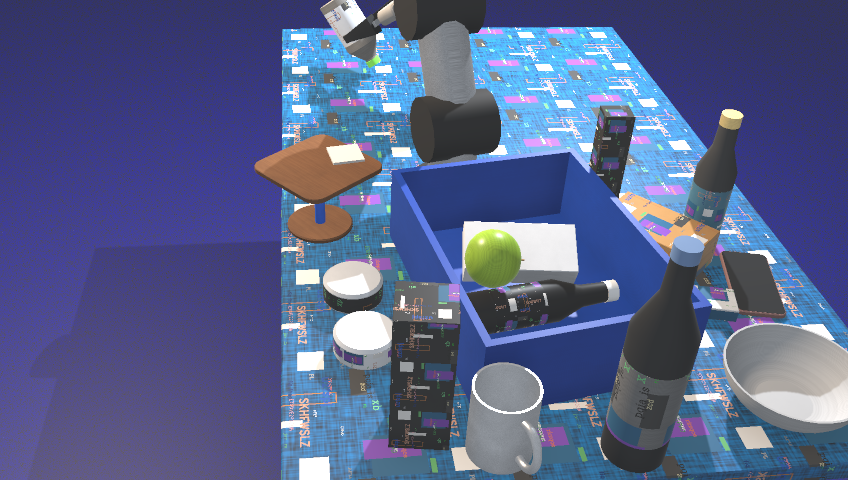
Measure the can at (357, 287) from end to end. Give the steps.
Physical size ≈ 8.2 cm
Opposite edges: (323, 287), (382, 287)
Apparent size = 382 − 323 = 59 px
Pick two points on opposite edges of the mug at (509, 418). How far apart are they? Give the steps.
Physical size ≈ 7.8 cm
Opposite edges: (468, 417), (538, 419)
Apparent size = √((538 − 468)² + (419 − 417)²) = 70 px
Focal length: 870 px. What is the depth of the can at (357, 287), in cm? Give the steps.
Depth = focal length × physical size ÷ apparent size = 870 × 8.2 ÷ 59 = 120.9 cm
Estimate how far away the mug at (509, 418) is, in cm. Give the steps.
Depth = focal length × physical size ÷ apparent size = 870 × 7.8 ÷ 70 = 96.9 cm
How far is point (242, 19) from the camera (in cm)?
371.3
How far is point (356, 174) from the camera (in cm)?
130.2
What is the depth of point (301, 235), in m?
1.345
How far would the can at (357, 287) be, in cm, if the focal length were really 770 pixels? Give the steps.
Depth = focal length × physical size ÷ apparent size = 770 × 8.2 ÷ 59 = 107.0 cm
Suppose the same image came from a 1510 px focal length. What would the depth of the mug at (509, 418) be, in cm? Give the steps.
Depth = focal length × physical size ÷ apparent size = 1510 × 7.8 ÷ 70 = 168.3 cm
